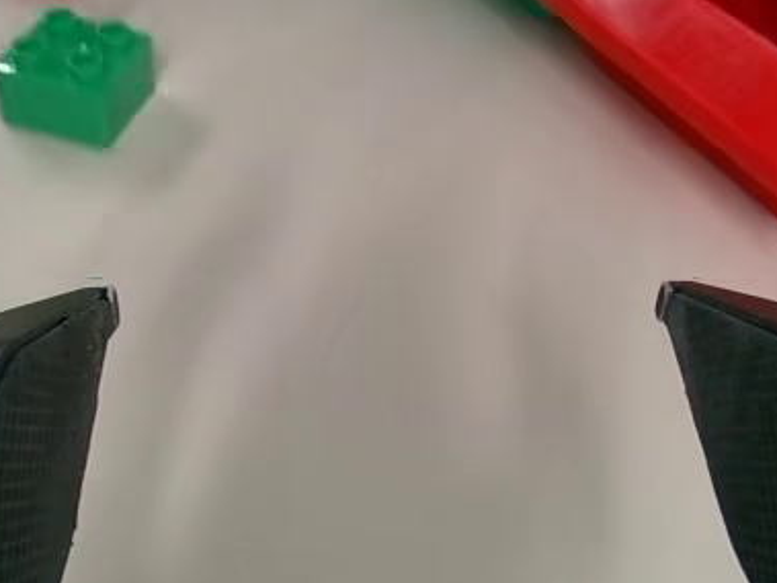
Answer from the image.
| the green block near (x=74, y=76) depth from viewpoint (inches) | 8 |
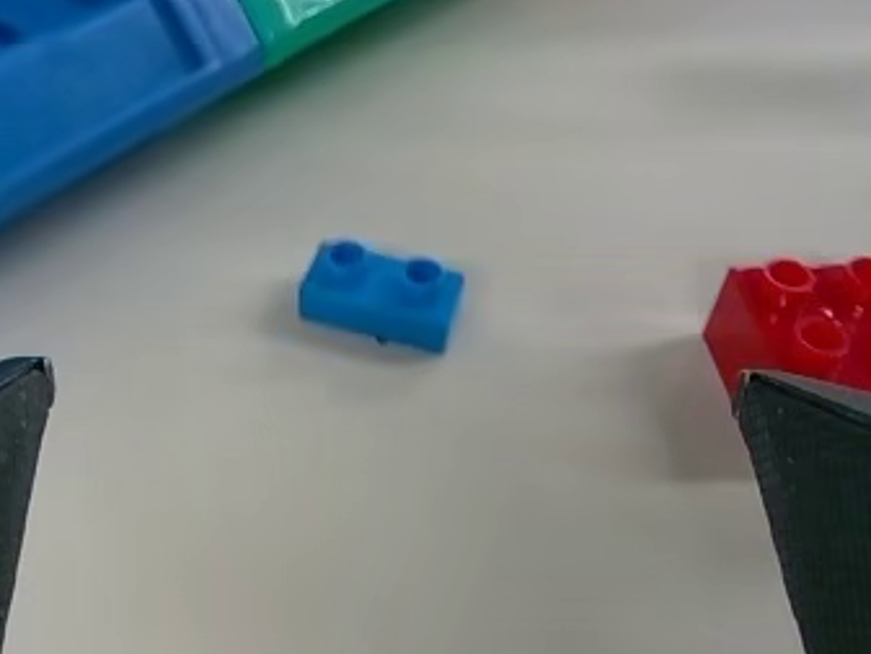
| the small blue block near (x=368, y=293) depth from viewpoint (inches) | 8 |
